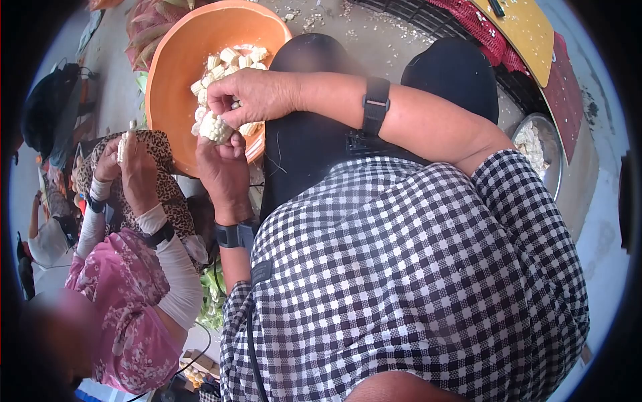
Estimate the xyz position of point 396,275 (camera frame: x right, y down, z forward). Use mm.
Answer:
(60, 59, 149)

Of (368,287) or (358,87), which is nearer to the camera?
(368,287)

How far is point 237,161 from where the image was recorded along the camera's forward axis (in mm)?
289

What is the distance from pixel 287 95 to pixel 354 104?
7.1 cm

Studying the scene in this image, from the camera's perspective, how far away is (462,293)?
108 millimetres

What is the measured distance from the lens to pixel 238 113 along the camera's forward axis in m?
0.21

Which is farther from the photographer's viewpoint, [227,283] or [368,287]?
[227,283]

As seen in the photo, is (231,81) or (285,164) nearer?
(231,81)

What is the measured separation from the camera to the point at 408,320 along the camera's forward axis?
0.11m

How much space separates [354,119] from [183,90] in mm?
697

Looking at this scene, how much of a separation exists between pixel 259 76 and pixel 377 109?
133mm

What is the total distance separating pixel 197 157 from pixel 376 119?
22.2 cm

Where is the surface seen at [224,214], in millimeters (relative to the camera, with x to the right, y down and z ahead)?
(-136, 18, 267)

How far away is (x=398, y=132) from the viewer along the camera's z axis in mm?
198

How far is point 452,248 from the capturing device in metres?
0.13

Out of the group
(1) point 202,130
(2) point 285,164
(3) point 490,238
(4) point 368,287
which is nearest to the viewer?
(3) point 490,238

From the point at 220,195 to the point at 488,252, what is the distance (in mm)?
300

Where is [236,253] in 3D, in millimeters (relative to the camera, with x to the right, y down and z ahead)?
(-131, 78, 290)

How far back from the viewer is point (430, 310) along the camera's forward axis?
11.5 centimetres

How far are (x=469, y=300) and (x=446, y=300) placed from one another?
0.060ft

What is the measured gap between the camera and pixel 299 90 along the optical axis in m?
0.19

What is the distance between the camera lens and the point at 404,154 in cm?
25.9

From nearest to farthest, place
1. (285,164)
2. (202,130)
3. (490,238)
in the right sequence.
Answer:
1. (490,238)
2. (202,130)
3. (285,164)
